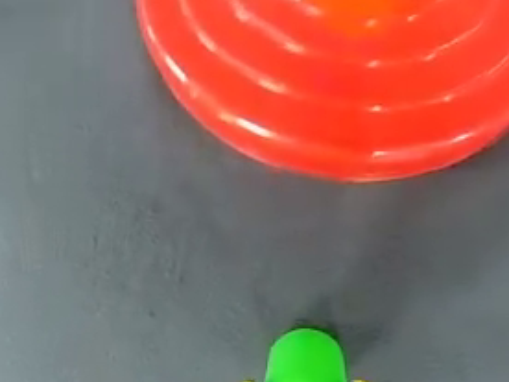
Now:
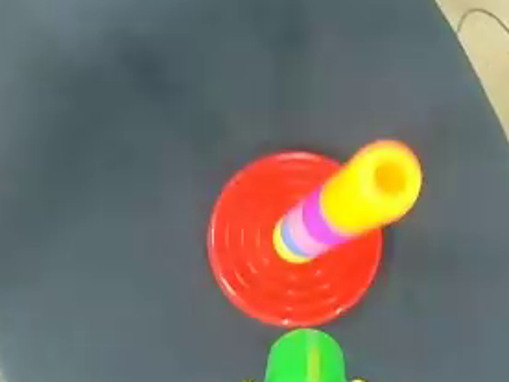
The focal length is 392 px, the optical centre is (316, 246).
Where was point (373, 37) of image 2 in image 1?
out of view
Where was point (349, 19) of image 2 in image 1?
out of view
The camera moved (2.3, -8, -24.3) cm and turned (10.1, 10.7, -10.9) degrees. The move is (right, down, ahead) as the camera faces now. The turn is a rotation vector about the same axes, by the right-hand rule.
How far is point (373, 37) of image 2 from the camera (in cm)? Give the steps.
In image 1: out of view, so can't triangulate
Depth ≈ 42.4 cm
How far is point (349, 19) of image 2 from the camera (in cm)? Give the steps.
In image 1: out of view, so can't triangulate
Depth ≈ 42.1 cm
